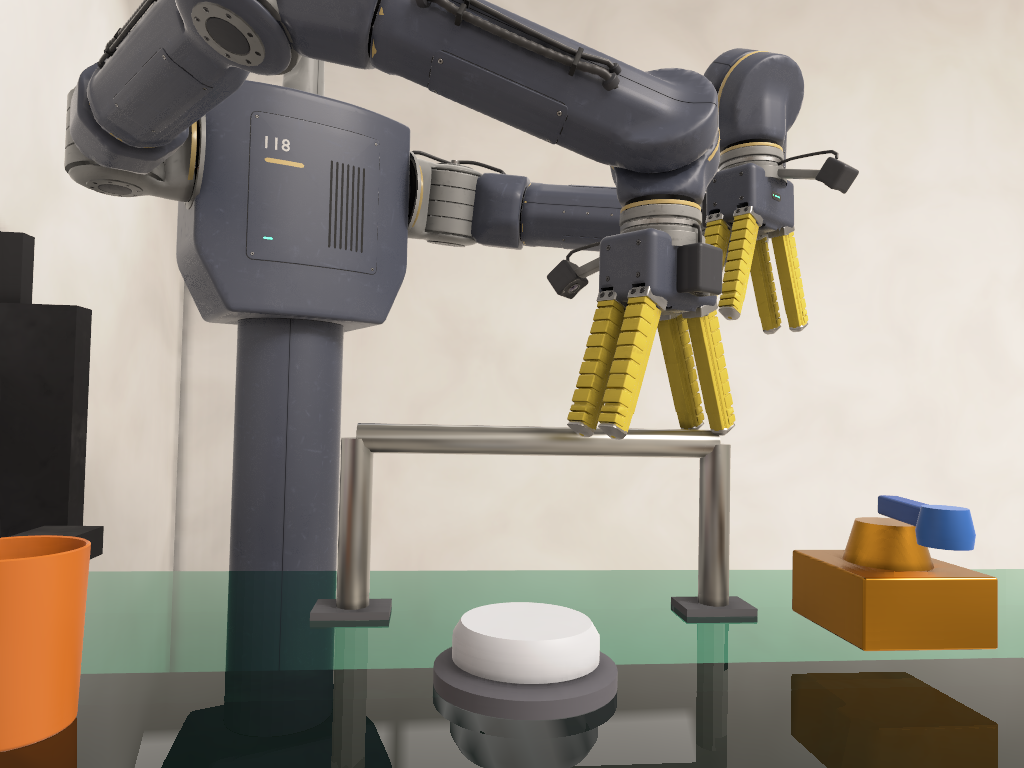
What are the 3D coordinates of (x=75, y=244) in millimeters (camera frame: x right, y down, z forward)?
(-1022, -327, 1689)

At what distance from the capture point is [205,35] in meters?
0.57

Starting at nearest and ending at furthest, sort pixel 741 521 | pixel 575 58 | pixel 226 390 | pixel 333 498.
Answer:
pixel 575 58
pixel 333 498
pixel 226 390
pixel 741 521

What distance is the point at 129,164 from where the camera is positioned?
0.84 metres

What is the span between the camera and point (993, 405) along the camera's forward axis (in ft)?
9.00

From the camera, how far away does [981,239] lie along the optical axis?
275.8 cm

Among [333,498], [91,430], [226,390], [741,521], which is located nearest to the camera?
[333,498]

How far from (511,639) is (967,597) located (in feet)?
0.94

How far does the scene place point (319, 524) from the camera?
1.01m

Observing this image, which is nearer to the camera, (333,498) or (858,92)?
(333,498)

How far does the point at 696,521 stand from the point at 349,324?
1.88 m

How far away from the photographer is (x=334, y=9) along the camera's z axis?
52.6cm

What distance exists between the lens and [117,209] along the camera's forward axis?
1.91m

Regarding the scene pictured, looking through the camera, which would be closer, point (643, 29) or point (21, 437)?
point (21, 437)

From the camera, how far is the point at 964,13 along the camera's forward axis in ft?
9.12

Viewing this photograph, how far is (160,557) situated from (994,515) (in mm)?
2970

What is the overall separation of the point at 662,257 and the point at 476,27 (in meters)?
0.21

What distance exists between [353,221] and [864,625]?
2.662ft

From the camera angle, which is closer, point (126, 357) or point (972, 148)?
point (126, 357)

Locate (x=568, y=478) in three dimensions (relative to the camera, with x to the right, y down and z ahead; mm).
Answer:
(200, 334, 2552)

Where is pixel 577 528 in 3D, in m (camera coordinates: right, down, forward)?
(0.232, 0.511, 2.550)

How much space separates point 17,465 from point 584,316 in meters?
1.76

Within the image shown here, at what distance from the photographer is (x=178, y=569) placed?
2.40 metres
